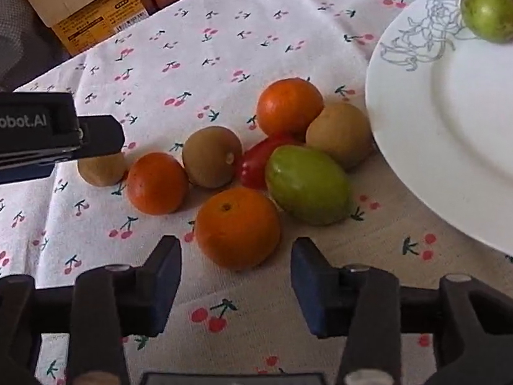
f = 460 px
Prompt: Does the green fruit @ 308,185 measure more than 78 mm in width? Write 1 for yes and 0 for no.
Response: 0

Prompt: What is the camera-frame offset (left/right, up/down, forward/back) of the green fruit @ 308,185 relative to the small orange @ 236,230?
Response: 27 mm right, 16 mm up and 3 mm forward

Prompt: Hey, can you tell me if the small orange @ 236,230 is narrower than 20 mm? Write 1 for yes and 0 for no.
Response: 0

